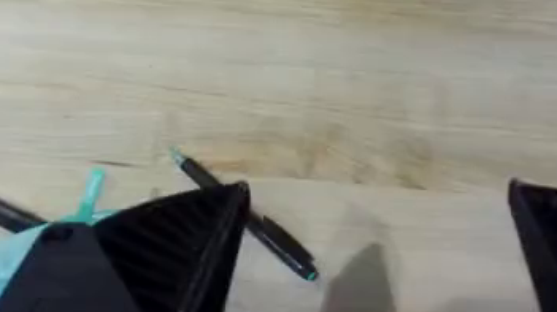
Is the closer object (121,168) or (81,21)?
(121,168)

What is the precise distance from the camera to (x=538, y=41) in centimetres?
42.8

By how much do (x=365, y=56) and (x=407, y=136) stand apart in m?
0.075

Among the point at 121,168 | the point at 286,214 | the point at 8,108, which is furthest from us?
the point at 8,108

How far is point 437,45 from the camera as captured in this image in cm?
44.4

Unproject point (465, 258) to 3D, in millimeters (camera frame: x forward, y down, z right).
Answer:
(390, 72, 130)

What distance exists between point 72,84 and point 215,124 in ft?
0.407

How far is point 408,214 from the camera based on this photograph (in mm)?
408

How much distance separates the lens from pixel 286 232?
41.8 cm

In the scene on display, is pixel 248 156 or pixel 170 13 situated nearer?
pixel 248 156

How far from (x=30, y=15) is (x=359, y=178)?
31.3 cm

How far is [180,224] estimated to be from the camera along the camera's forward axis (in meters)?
0.162

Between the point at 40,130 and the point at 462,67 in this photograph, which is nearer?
the point at 462,67

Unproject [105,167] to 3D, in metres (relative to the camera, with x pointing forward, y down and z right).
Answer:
(0.466, 0.008, -0.128)

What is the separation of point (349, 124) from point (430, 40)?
9.5 cm

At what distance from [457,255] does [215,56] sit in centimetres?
24.5

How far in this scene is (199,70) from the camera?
18.78 inches

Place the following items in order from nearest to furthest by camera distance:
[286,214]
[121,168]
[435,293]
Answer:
[435,293]
[286,214]
[121,168]

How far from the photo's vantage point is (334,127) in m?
0.439

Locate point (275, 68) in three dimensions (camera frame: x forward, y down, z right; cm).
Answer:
(46.4, -6.9, -0.2)

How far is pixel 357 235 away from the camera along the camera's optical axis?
1.348ft

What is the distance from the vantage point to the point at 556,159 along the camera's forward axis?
0.398 meters

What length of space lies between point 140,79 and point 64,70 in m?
0.065
